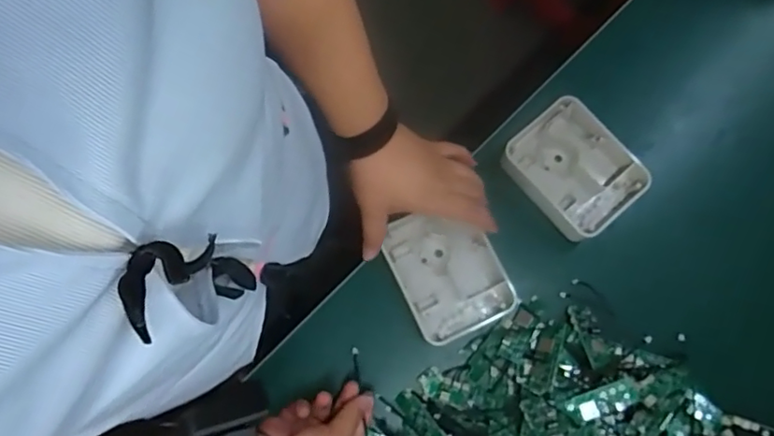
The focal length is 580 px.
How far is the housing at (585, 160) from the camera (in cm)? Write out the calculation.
Edge pixels: (530, 122), (617, 217)
Physical size ≈ 13.4 cm
Size in the image = √((617 - 530)² + (217 - 122)²) = 129 px
Distance from the camera = focal length · physical size / size in the image = 580 · 13.4 / 129 = 60.2 cm
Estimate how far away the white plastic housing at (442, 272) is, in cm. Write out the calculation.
Edge pixels: (410, 214), (467, 334)
Physical size ≈ 13.2 cm
Size in the image = √((467 - 410)² + (334 - 214)²) = 133 px
Distance from the camera = focal length · physical size / size in the image = 580 · 13.2 / 133 = 57.6 cm
